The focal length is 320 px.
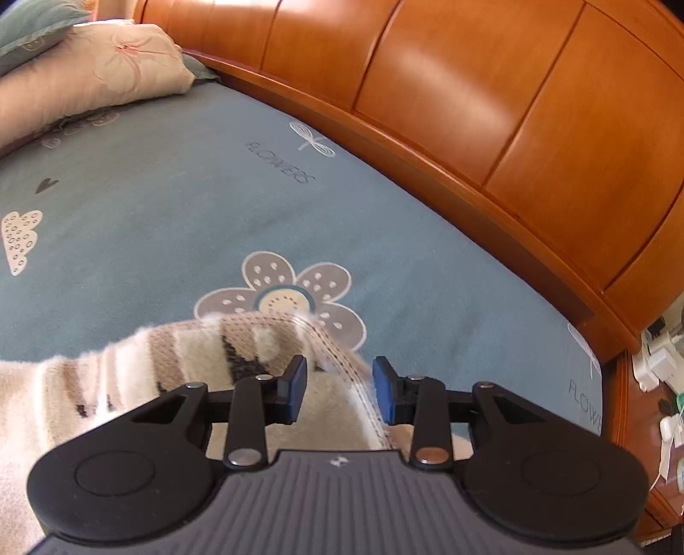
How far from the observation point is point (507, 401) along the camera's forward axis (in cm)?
8.6

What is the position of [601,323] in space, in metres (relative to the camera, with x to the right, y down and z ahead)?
(0.409, 0.055, 0.377)

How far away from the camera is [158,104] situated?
0.500 m

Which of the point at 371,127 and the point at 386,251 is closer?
the point at 386,251

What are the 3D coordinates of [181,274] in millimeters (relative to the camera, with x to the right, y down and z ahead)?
(-158, -14, 290)

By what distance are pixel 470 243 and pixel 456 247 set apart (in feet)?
0.125

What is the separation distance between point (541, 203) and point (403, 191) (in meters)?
0.220

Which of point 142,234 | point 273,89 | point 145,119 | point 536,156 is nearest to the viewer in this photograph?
point 142,234

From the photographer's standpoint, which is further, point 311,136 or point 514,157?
point 311,136

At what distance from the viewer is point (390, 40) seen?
38.4cm

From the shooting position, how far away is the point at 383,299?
1.113 ft

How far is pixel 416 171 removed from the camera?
47.5 centimetres

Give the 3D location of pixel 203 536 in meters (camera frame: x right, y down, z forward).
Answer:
(-0.024, 0.043, 0.039)

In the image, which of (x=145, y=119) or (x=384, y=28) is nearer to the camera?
(x=384, y=28)

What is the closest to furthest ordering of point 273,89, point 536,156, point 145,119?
point 536,156 < point 145,119 < point 273,89

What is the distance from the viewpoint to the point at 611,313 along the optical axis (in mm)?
355

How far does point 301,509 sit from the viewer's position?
49mm

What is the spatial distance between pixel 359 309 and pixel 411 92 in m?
0.347

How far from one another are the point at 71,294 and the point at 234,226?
201 mm

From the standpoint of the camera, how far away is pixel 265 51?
521 mm

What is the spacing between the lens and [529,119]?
1.094 ft

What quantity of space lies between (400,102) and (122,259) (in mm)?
443

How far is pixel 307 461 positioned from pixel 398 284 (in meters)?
0.308
